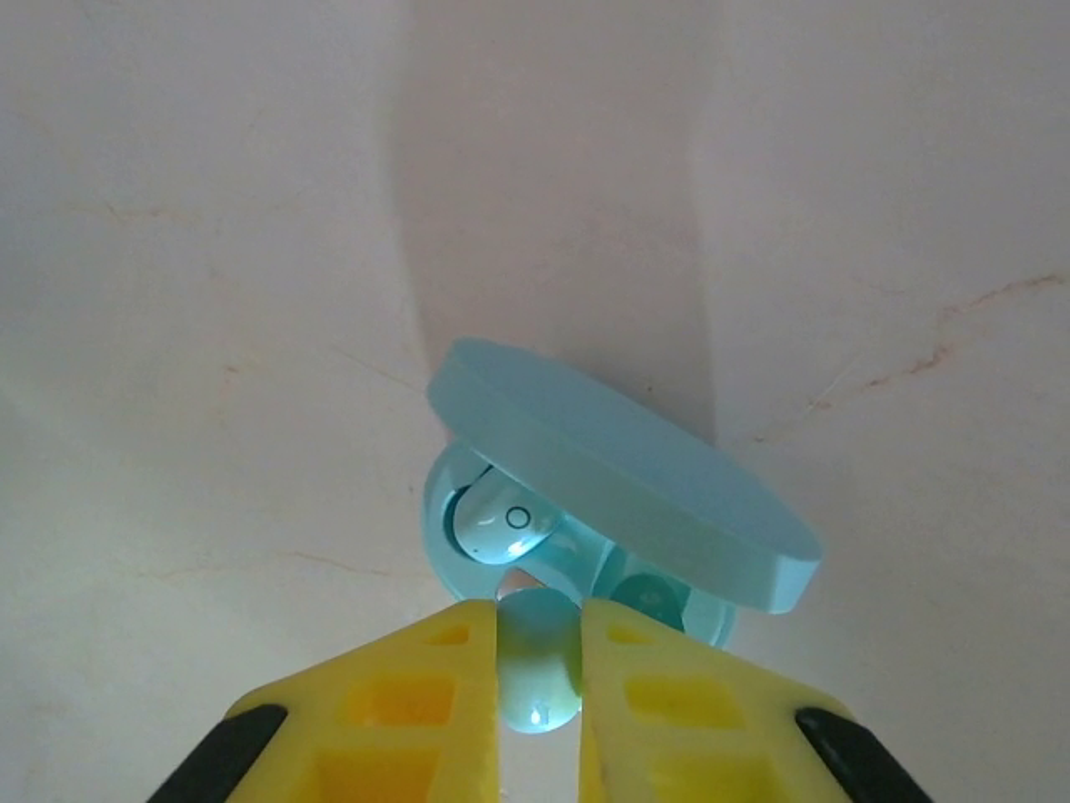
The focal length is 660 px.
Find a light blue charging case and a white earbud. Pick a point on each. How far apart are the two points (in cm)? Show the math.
Light blue charging case: at (656, 502), depth ≈ 7.5 cm
White earbud: at (499, 519), depth ≈ 10.9 cm
Gap in the image plane ≈ 2.1 cm
Depth gap = 10.9 - 7.5 = 3.4 cm
Total distance = √(gap in the image plane² + depth gap²) = √(2.1² + 3.4²) = 4.0 cm
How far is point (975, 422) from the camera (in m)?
0.111
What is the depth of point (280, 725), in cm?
6.1
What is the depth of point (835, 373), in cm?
11.6
